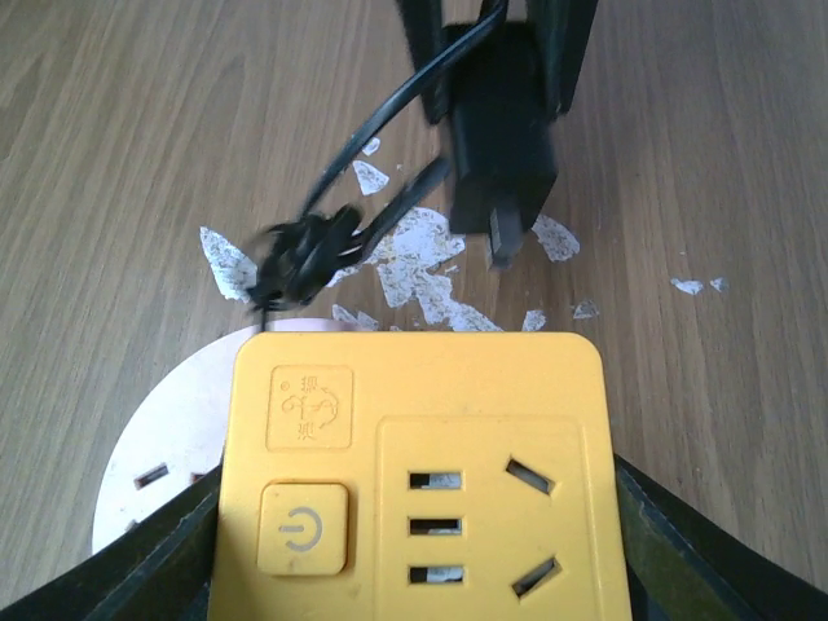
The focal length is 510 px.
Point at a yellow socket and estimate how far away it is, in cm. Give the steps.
Pixel: (421, 480)
Edge pixels: (223, 476), (613, 476)
Size in pixels = 613 - 223 = 390 px
Actual size ~ 5.8 cm
Depth = focal length * actual size / size in pixels = 510 * 5.8 / 390 = 7.6 cm
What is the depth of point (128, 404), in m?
0.169
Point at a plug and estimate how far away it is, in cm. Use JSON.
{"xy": [502, 130], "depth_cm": 12.5}
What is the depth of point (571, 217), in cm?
19.1
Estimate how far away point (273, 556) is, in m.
0.069
